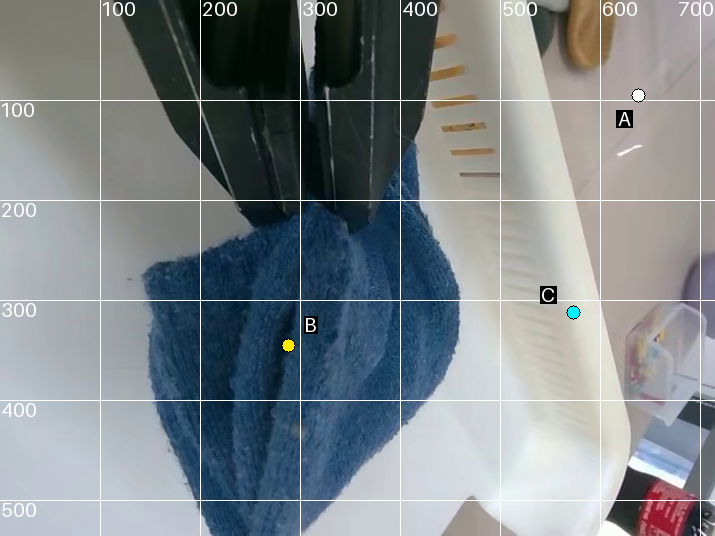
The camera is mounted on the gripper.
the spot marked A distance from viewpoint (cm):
37.6
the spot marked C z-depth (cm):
19.6
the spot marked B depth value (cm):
7.3
